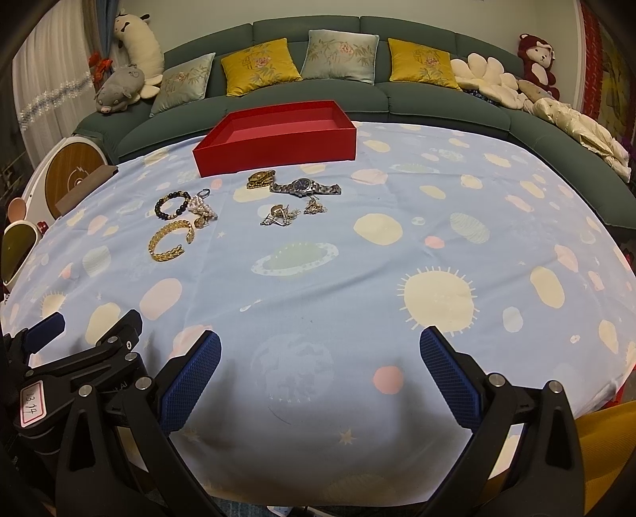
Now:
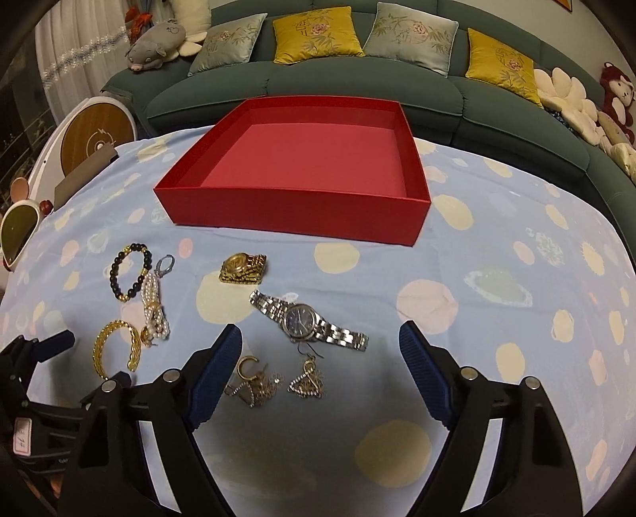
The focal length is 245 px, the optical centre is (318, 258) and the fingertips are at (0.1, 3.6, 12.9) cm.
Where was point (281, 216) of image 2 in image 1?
[277, 153]
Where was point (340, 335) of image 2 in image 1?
[325, 188]
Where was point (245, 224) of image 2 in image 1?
[255, 165]
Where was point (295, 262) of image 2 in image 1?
[290, 173]
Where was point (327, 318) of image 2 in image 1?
[316, 182]
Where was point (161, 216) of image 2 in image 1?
[187, 179]
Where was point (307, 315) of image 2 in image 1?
[305, 181]
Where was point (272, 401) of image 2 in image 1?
[295, 220]
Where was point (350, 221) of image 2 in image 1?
[316, 148]
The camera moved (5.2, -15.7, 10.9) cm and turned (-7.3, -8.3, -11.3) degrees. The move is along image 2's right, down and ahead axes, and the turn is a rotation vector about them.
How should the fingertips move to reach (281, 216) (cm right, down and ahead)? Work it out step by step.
Same point in image 1: (277, 153)
Lens distortion: too large to triangulate
Estimated depth ≈ 19.2 cm
Right of the camera = (x - centre x) × depth / focal length = (281 - 318) × 19.2 / 245 = -2.9 cm
Down from the camera = (y - centre y) × depth / focal length = (216 - 258) × 19.2 / 245 = -3.3 cm
From the fingertips = (right, down, depth) - fingertips = (-2.9, -3.3, 19.2) - (0.1, 3.6, 12.9) = (-3.0, -6.9, 6.3) cm
Between the fingers? no
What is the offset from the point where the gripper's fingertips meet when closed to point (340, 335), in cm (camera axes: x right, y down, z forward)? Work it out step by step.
Same point in image 1: (325, 188)
Lens distortion: small
Without the rotation = (325, 188) rotated by (7.3, 8.3, 11.3) degrees = (380, 158)
Disparity in y = 158 - 335 = -177 px
Pixels from centre = 158 - 258 = -100 px
Depth = (focal length × move down - pixels from centre × move ahead) / disparity = (245 × (-15.7) - (-100) × 10.9) / (-177) = (-3846.5 - (-1090)) / (-177) = -2756.5 / (-177) = 15.6 cm
Right of the camera ≈ 1.5 cm
Down from the camera ≈ 5.1 cm
From the fingertips = (right, down, depth) - fingertips = (1.5, 5.1, 15.6) - (0.1, 3.6, 12.9) = (1.4, 1.5, 2.7) cm
Between the fingers? no
